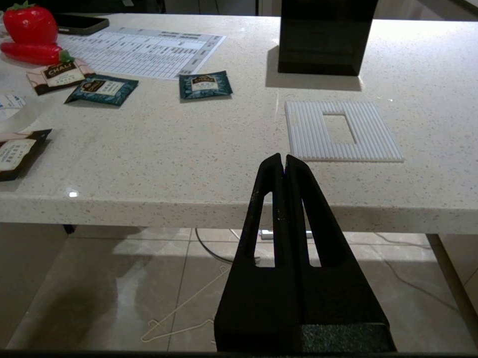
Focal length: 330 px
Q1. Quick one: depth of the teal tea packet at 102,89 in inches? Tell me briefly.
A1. Roughly 18.2 inches.

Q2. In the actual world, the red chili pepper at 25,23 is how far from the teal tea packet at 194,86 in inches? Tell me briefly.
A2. Straight line: 13.2 inches.

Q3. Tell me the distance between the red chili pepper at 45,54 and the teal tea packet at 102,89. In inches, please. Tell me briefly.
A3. ~6.3 inches

